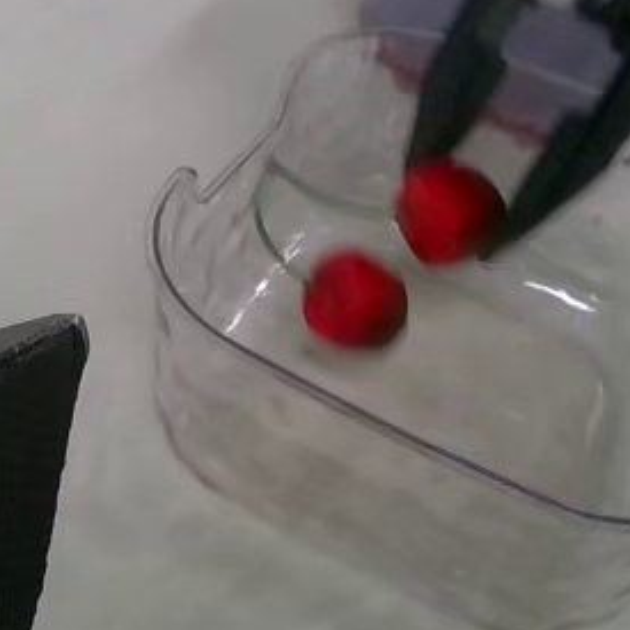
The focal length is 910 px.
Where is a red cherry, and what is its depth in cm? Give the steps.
Position in the image: (351, 294)
Endpoints: (303, 298), (406, 298)
Apparent size = 406 - 303 = 103 px
Physical size ~ 3.1 cm
Distance = focal length * physical size / apparent size = 910 * 3.1 / 103 = 27.4 cm
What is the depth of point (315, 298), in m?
0.273
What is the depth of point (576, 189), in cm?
24.5
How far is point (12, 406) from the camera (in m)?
0.078
